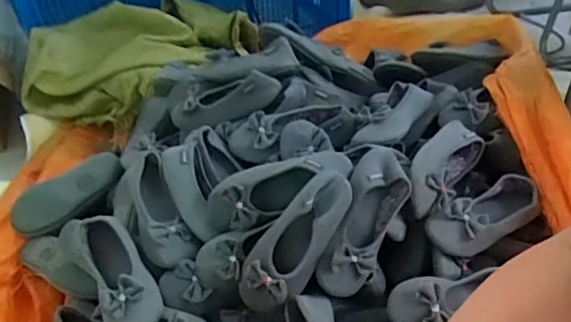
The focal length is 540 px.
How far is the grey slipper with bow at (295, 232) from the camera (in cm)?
83.7
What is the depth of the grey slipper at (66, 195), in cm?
118.8
